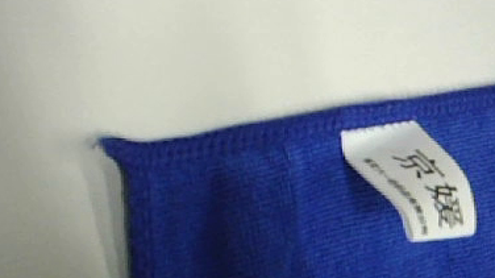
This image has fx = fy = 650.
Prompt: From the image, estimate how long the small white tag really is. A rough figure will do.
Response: 3 cm

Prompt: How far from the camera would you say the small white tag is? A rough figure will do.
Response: 15 cm

